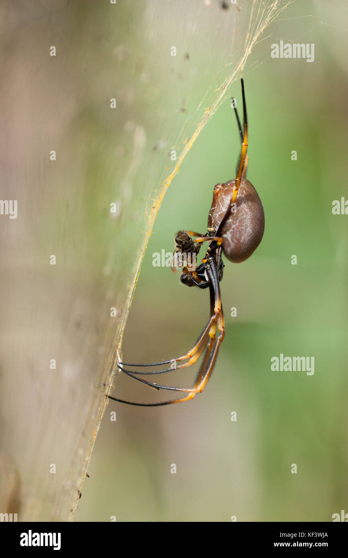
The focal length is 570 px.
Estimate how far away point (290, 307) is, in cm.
12.3
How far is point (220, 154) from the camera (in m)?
0.114
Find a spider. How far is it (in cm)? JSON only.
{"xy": [220, 239], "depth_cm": 9.7}
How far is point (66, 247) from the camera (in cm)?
7.9
